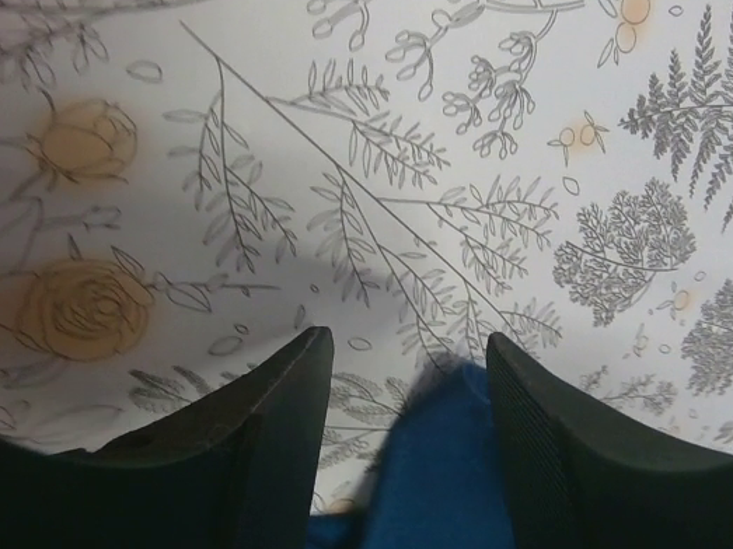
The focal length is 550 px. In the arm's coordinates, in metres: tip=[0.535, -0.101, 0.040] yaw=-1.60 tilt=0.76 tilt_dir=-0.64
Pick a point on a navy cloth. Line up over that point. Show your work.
Navy cloth: at (430, 542)
Going straight down, the gripper lands at: (372, 318)
Offset right in the image ≈ 0.020 m
Offset up in the image ≈ -0.087 m
Image right, in the arm's axes = (cos(yaw), sin(yaw)) = (cos(-1.60), sin(-1.60)) = (-0.029, -1.000)
Image up, in the arm's axes = (-sin(yaw), cos(yaw)) = (1.000, -0.029)
Move = offset right * image right + offset up * image up = 0.020 * (-0.029, -1.000) + (-0.087) * (1.000, -0.029) = (-0.088, -0.017) m
Goal = tip + move = (0.535, -0.101) + (-0.088, -0.017) = (0.447, -0.118) m
Distance to move = sqrt((-0.088)^2 + (-0.017)^2) = 0.090 m
Lined up to begin with (within 0.02 m)? 0.090 >= 0.02, so no
